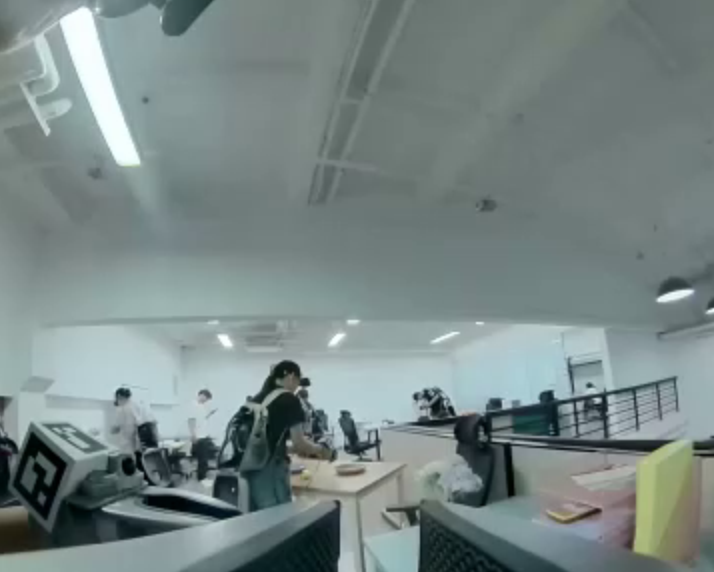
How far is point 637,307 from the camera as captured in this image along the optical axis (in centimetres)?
435.0

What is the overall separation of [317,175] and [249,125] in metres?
0.786

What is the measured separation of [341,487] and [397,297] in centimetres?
212.6

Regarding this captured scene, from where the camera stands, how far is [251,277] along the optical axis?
3021 mm

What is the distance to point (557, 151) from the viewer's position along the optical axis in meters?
2.836

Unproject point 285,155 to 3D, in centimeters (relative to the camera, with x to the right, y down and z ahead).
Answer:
(-67.7, -124.5, 282.8)

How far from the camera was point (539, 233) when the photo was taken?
13.494 ft

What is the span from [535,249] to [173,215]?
4.618 metres

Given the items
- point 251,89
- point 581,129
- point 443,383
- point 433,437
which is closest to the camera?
point 433,437

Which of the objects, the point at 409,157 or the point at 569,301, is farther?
the point at 569,301

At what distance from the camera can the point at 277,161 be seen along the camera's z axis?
9.473ft

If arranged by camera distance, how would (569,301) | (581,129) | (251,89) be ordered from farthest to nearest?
1. (569,301)
2. (581,129)
3. (251,89)

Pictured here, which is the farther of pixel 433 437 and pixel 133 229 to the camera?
pixel 133 229

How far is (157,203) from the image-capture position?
2969 mm

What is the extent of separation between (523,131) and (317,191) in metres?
2.159

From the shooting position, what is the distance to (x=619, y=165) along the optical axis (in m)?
2.799

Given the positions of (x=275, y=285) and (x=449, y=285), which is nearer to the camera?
(x=275, y=285)

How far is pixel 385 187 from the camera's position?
11.454ft

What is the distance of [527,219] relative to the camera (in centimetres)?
394.8

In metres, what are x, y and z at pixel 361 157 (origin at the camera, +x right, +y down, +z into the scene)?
(0.028, -1.302, 3.033)

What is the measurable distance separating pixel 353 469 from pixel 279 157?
2826mm

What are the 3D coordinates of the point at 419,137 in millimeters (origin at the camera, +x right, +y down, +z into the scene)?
(564, -1442, 2814)

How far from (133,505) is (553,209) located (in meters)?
4.704
